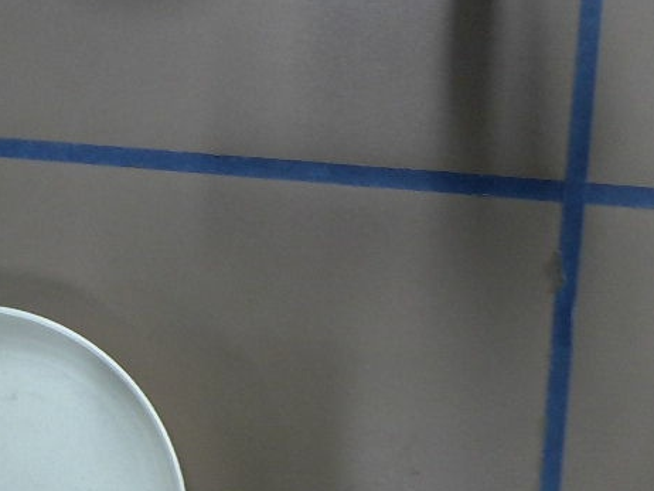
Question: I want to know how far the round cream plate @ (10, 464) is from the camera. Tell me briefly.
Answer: 0.320 meters.

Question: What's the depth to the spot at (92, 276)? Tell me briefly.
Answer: About 0.325 meters from the camera.

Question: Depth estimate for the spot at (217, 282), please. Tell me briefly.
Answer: Approximately 0.321 meters.

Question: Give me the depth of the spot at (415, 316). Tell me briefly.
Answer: Roughly 0.317 meters.

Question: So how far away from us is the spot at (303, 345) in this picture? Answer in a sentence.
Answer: It's 0.320 meters away.

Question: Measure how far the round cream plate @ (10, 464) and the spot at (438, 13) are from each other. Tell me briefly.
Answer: Straight line: 0.304 meters.

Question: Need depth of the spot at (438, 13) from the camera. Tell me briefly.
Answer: 0.313 meters from the camera.

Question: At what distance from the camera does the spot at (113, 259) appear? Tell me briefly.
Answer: 0.324 meters or so.

